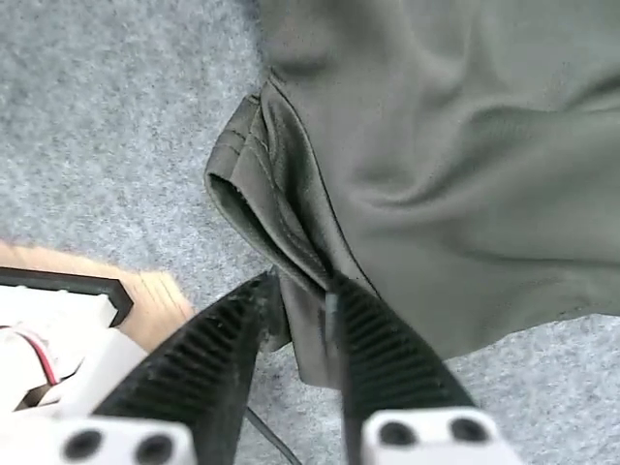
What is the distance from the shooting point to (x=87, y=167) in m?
0.160

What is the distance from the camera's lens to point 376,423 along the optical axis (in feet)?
0.248

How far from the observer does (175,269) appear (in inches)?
7.01

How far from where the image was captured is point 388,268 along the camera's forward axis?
16.3 centimetres

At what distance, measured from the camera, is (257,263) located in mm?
179

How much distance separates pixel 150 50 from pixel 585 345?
224 millimetres

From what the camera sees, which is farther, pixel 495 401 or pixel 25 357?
pixel 495 401

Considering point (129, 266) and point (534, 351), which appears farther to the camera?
point (534, 351)

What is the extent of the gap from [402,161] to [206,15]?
0.080 meters

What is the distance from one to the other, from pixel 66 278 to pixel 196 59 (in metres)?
0.095

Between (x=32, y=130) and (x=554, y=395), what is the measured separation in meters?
0.256

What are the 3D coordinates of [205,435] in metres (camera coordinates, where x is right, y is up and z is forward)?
(-0.018, -0.038, 0.080)

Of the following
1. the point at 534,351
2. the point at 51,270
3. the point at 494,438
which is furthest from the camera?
the point at 534,351

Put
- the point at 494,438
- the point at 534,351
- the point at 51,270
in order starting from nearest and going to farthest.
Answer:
the point at 494,438, the point at 51,270, the point at 534,351

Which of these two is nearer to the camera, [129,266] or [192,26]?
[192,26]

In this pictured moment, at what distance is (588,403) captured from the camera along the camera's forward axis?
0.222 meters

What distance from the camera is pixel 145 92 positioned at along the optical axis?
151 millimetres

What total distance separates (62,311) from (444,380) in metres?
0.139

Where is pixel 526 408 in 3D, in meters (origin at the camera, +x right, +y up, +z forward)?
(0.111, -0.091, 0.220)

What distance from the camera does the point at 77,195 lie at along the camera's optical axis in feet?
0.536

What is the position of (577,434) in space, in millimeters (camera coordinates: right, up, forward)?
(143, -109, 230)

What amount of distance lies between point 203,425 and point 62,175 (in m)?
0.119

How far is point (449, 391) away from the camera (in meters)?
0.086
